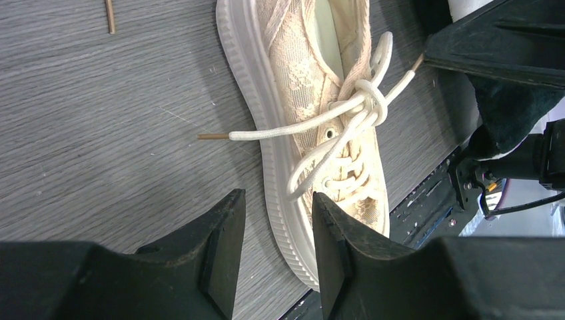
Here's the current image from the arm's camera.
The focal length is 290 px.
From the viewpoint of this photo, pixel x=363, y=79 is 16.5 cm away.
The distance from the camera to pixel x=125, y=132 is 16.7 cm.
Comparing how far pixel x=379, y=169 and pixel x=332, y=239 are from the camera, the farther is pixel x=379, y=169.
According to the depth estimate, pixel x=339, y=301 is 7.9 cm from the camera.
